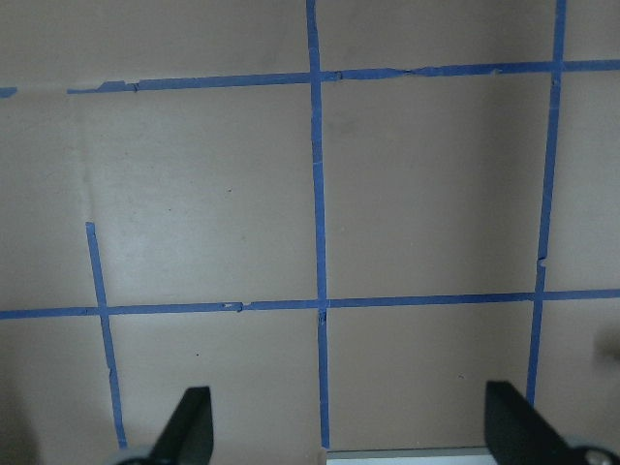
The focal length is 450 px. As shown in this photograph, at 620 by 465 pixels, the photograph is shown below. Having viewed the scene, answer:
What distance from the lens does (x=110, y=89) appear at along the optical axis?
1.486ft

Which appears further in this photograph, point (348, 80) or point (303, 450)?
point (303, 450)

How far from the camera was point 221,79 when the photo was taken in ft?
1.476

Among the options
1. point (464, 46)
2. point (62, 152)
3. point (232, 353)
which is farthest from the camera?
point (232, 353)

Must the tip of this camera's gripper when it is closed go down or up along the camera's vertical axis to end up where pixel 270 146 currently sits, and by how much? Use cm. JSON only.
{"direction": "up", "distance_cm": 14.6}

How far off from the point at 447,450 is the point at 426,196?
31.2 centimetres

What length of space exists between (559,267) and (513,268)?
0.162ft

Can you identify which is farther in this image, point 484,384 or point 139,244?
point 484,384

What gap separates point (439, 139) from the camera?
0.461 metres

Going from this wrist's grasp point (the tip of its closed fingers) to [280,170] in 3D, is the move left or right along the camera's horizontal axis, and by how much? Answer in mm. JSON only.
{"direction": "left", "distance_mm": 45}

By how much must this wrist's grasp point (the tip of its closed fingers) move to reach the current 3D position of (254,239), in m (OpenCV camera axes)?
(-0.074, -0.050, 0.327)

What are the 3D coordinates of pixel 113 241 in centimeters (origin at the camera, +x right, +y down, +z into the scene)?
(-21.5, 1.0, 49.0)

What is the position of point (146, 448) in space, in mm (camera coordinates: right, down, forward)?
(-202, 263, 549)

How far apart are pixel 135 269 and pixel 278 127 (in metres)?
0.222

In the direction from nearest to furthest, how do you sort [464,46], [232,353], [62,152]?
1. [464,46]
2. [62,152]
3. [232,353]

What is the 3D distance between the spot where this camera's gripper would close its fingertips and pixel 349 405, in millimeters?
401

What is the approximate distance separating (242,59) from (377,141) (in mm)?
157

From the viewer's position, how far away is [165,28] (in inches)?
17.31

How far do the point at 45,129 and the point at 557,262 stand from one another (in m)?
0.560

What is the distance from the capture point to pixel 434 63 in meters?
0.444

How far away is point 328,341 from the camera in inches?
20.22

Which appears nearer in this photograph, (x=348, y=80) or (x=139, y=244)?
(x=348, y=80)

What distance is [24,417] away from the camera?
541 millimetres

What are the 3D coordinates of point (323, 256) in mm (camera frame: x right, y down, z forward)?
(12, 26, 491)

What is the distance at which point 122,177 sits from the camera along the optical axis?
1.553ft

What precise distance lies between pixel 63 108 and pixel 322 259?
30.8cm

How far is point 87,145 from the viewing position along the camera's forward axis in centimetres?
46.6
